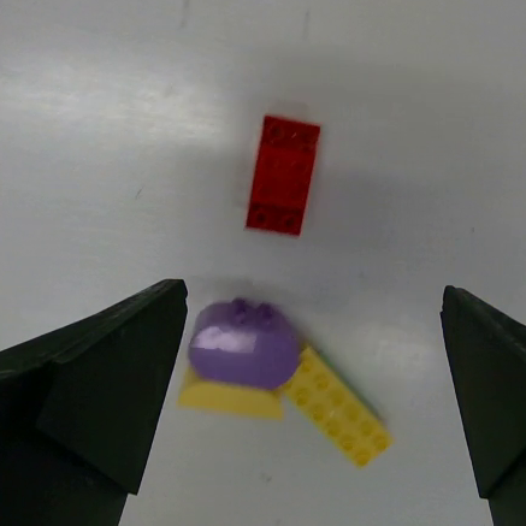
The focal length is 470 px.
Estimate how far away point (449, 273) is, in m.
0.313
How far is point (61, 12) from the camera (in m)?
0.240
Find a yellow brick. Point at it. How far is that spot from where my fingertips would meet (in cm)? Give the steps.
Where the fingertips would meet: pixel (310, 294), depth ≈ 14.9 cm
Yellow brick: pixel (314, 388), depth ≈ 29.5 cm
Ahead = object depth - fingertip depth = 29.5 - 14.9 = 14.6 cm
Right of the fingertips ≈ -0.3 cm
Down from the fingertips ≈ 7.5 cm
Distance = √(ahead² + right² + down²) = √(14.6² + (-0.3)² + 7.5²) = 16.4 cm
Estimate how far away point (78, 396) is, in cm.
8.8
